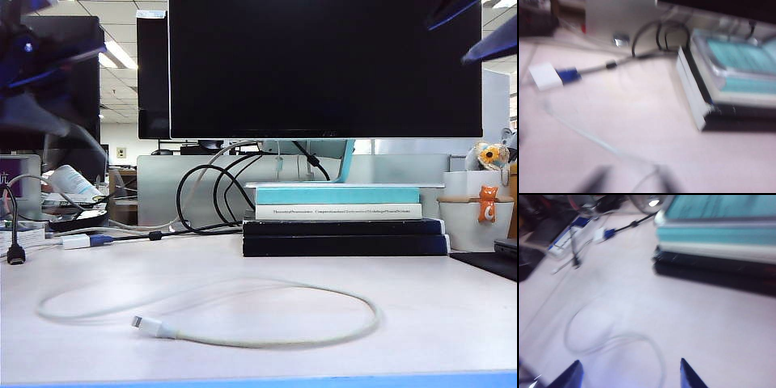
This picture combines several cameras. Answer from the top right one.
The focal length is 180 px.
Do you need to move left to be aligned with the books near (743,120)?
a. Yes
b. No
b
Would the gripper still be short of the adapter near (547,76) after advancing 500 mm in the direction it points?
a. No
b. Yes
a
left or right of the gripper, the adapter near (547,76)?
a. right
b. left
b
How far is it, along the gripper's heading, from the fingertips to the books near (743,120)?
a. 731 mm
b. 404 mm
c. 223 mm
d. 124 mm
c
